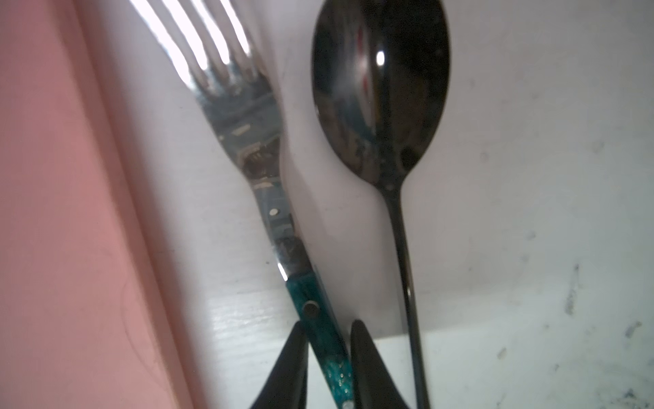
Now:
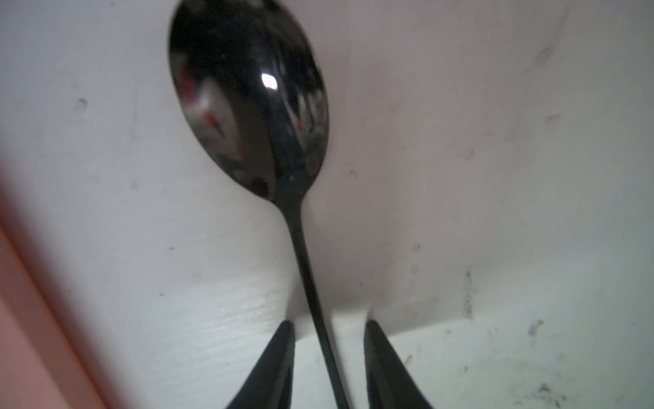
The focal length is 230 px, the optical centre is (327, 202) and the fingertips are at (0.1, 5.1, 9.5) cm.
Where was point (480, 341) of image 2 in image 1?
[576, 339]
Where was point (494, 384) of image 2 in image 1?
[581, 386]
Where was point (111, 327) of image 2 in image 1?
[207, 293]
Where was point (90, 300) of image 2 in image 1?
[192, 262]
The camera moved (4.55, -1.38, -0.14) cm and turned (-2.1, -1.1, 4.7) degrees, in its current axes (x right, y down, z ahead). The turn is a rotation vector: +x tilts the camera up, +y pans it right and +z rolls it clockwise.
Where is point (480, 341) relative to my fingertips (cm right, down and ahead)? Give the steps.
Same point in image 1: (576, 339)
Lens distortion: small
Without the rotation = (576, 339) rotated by (2.1, 1.1, -4.7) degrees = (591, 310)
Shift in x = 591 - 480 = 111 px
Pixels from centre = 591 - 327 = 264 px
Depth = (focal length * move right - pixels from centre * move ahead) / shift = (230 * 4.55 - 264 * (-0.14)) / 111 = (1046.5 - (-36.96)) / 111 = 1083.46 / 111 = 9.8 cm
Right of the camera: about 6.6 cm
Down from the camera: about 5.6 cm
Offset = (right, down, depth) - fingertips = (6.6, 5.6, 9.8) - (0.1, 5.1, 9.5) = (6.5, 0.5, 0.3) cm
If I closed now, would that point be between the fingertips? no
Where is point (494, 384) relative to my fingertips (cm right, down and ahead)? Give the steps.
Same point in image 1: (581, 386)
Lens distortion: small
Without the rotation = (581, 386) rotated by (2.1, 1.1, -4.7) degrees = (598, 355)
Shift in x = 598 - 494 = 104 px
Pixels from centre = 598 - 327 = 271 px
Depth = (focal length * move right - pixels from centre * move ahead) / shift = (230 * 4.55 - 271 * (-0.14)) / 104 = (1046.5 - (-37.94)) / 104 = 1084.44 / 104 = 10.4 cm
Right of the camera: about 7.5 cm
Down from the camera: about 7.7 cm
Offset = (right, down, depth) - fingertips = (7.5, 7.7, 10.4) - (0.1, 5.1, 9.5) = (7.4, 2.6, 0.9) cm
If I closed now, would that point be between the fingertips? no
